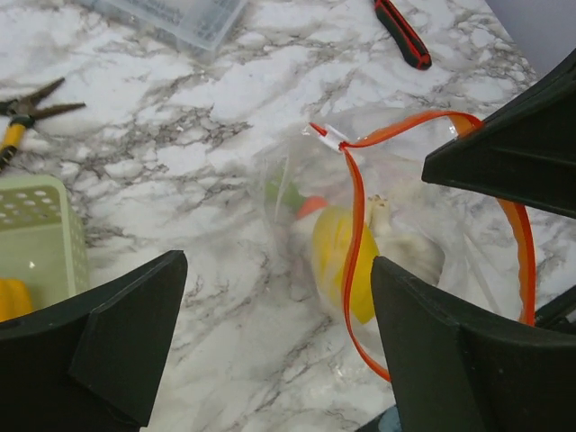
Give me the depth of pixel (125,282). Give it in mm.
106 mm
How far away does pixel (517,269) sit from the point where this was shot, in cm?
48.8 cm
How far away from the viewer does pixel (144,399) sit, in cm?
11.0 cm
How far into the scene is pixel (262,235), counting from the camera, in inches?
16.4 in
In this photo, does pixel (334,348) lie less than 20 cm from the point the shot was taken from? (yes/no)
no
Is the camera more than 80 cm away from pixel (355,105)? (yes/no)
no
